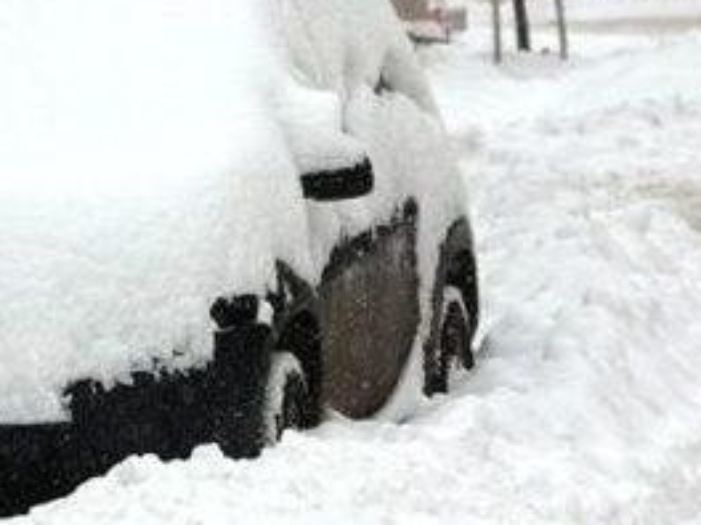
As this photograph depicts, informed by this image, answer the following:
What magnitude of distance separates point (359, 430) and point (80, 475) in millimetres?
1103

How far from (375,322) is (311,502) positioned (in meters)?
2.15

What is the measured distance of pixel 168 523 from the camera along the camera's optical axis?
7298 mm

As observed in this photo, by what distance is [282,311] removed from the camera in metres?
8.34

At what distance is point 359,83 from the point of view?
33.0ft

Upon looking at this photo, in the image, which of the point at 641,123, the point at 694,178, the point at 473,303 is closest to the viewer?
the point at 473,303

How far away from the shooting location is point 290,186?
28.2 feet

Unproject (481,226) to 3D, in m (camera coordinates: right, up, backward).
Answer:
(0.63, 0.17, -16.58)

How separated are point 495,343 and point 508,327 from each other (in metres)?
0.25

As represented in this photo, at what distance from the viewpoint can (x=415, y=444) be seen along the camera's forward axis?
837 cm

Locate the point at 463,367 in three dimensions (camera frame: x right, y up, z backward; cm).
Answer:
(36, -34, -1117)

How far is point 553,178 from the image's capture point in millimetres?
21800

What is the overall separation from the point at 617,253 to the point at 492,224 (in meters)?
2.41

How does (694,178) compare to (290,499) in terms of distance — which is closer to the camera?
(290,499)

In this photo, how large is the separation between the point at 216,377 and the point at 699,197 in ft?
40.8

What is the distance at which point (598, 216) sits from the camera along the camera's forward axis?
15.8m

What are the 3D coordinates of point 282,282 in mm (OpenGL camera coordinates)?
(-165, -49, -8393)

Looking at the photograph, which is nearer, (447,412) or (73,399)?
(73,399)

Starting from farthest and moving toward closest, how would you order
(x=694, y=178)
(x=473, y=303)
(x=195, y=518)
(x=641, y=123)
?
1. (x=641, y=123)
2. (x=694, y=178)
3. (x=473, y=303)
4. (x=195, y=518)

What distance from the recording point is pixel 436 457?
27.0 feet

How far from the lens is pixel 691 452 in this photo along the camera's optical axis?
31.9 feet

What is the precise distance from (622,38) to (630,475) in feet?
135

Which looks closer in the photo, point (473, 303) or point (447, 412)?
point (447, 412)
